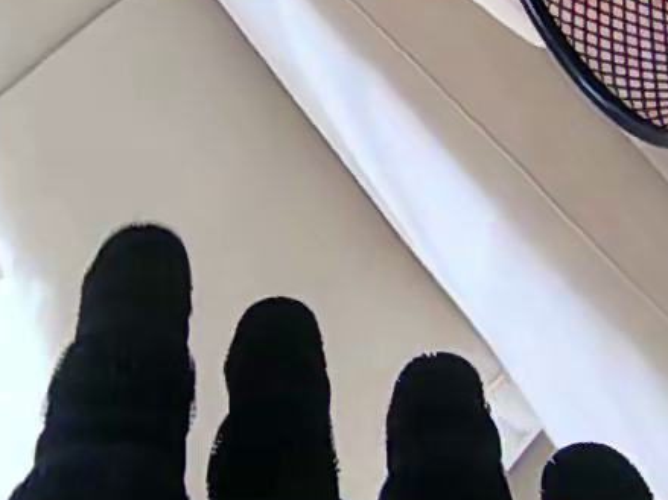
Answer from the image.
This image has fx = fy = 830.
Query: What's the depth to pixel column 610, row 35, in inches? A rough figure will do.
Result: Around 8 in.
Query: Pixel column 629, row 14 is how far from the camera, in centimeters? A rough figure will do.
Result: Around 20 cm.
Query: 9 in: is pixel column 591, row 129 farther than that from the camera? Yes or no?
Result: Yes.
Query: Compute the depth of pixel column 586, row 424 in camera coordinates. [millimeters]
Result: Around 429 mm.
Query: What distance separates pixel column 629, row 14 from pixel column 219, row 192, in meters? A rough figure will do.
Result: Around 0.35 m.
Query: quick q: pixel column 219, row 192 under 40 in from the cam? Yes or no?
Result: Yes.
